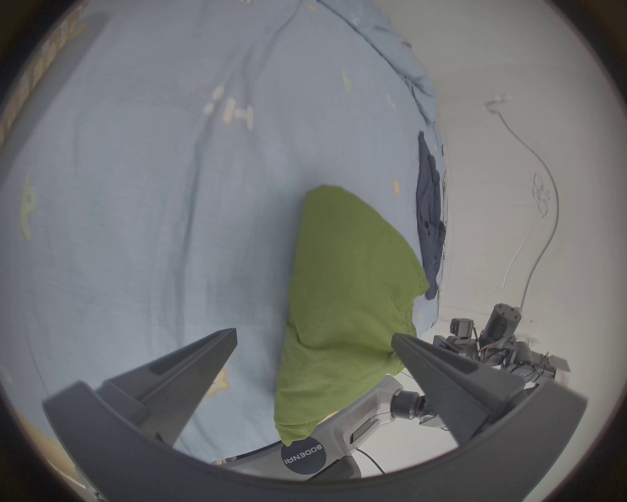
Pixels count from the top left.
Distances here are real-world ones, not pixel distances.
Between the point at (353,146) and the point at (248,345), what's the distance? 29.0cm.
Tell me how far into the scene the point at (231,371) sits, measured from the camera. 13.1cm.
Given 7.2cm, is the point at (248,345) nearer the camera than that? No.
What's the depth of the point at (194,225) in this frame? 11.1cm.
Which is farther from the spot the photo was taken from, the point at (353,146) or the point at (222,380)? The point at (353,146).
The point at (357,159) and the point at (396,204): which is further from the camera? The point at (396,204).
